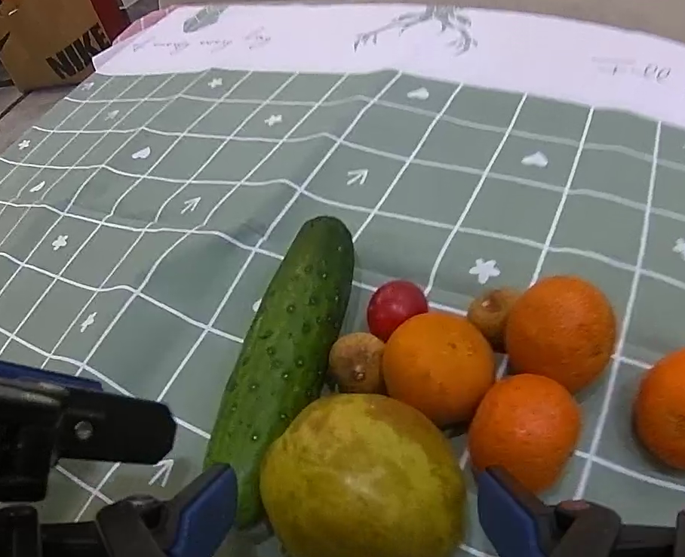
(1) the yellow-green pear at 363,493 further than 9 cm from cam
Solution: Yes.
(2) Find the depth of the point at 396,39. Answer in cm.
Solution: 45.5 cm or so.
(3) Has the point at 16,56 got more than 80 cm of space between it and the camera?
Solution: Yes.
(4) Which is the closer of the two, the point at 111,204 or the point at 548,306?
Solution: That's the point at 548,306.
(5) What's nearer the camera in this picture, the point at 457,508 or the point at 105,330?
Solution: The point at 457,508, by the look of it.
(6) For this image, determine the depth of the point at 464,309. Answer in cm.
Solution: Approximately 25.1 cm.
